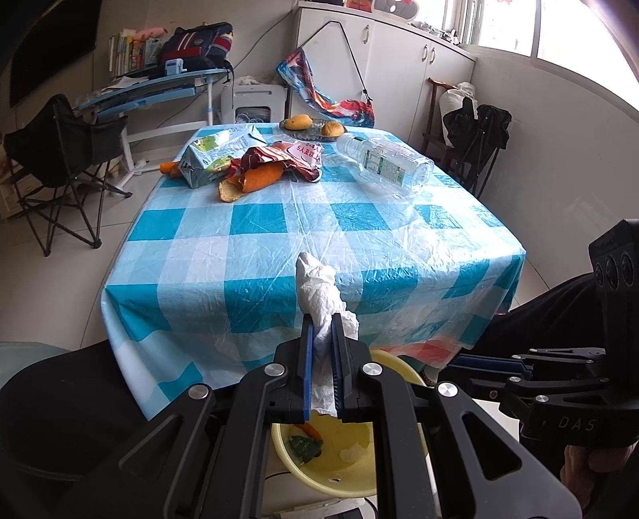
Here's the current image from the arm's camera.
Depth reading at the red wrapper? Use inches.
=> Estimated at 10.0 in.
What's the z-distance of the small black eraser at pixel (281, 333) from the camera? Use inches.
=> This photo doesn't show any small black eraser.
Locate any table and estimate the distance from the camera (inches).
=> (279, 256), 7.9 in
